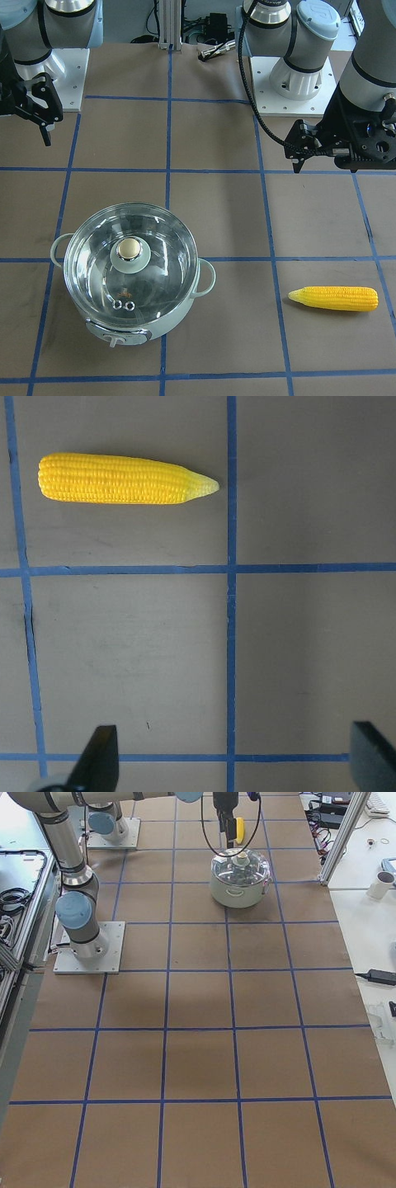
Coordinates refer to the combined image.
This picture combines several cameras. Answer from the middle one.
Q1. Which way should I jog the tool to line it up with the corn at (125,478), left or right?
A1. left

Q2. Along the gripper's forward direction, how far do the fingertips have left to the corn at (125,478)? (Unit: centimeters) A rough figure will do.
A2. 23

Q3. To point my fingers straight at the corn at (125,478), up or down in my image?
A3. up

